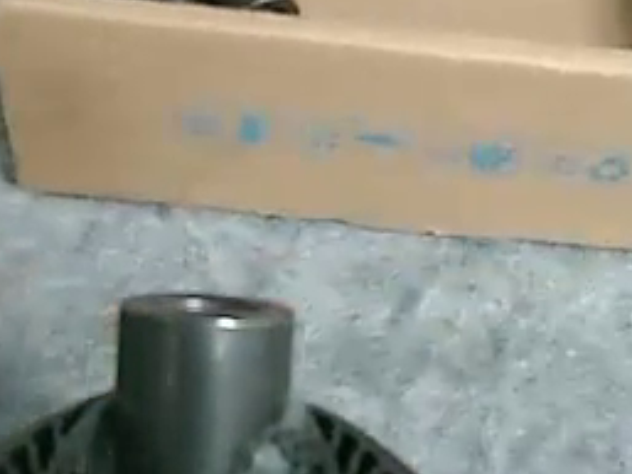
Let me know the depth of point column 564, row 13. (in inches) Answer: 10.5 inches.
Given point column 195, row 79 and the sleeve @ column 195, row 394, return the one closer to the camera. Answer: The sleeve @ column 195, row 394.
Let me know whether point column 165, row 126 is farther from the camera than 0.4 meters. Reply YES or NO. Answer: NO.
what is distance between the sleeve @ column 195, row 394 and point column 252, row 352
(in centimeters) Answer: 0.7 centimeters.
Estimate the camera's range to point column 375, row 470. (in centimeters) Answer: 11.4 centimeters.
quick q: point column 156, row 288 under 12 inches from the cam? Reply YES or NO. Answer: YES.
